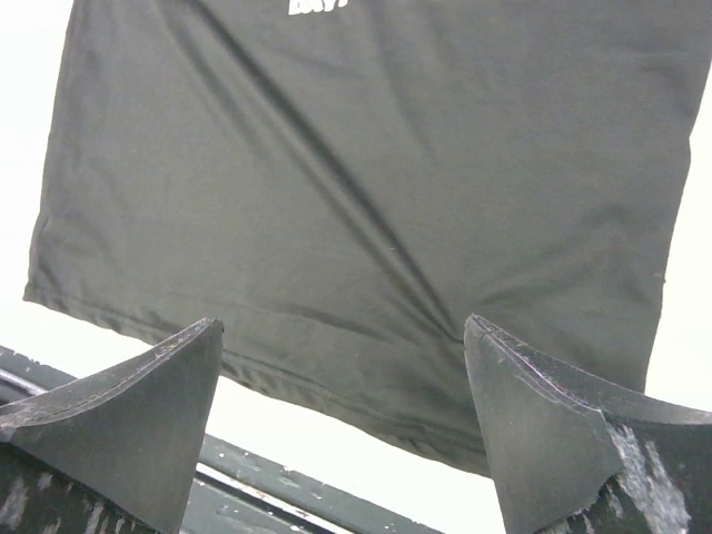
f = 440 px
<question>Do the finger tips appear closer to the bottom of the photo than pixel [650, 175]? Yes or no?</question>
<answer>yes</answer>
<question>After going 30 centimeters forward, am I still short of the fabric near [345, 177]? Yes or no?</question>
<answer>no</answer>
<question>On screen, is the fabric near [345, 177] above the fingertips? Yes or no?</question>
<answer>yes</answer>
